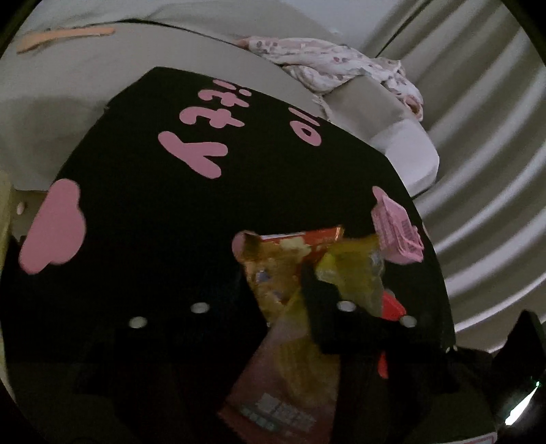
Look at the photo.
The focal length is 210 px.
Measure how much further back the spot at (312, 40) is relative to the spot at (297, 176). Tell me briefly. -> Something like 40.0 cm.
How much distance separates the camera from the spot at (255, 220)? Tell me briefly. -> Depth: 16.4 cm.
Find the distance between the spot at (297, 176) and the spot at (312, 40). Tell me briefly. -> Roughly 80.9 cm.
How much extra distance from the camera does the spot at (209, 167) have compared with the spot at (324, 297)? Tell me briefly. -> Approximately 8.8 cm.
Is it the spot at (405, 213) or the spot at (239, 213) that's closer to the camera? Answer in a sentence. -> That's the spot at (239, 213).
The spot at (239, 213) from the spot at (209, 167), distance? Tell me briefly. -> roughly 5.0 cm
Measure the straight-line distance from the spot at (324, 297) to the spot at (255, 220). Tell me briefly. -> Roughly 9.3 cm.
